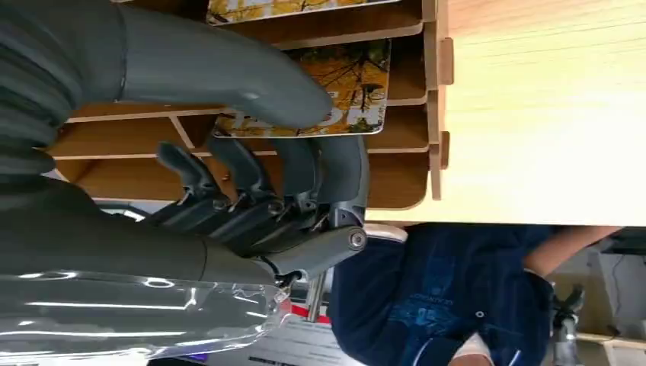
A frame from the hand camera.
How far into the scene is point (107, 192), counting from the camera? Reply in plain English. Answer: 223 millimeters.
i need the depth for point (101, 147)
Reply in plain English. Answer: I'd estimate 191 millimeters.
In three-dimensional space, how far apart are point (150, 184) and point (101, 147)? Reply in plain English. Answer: About 38 millimeters.
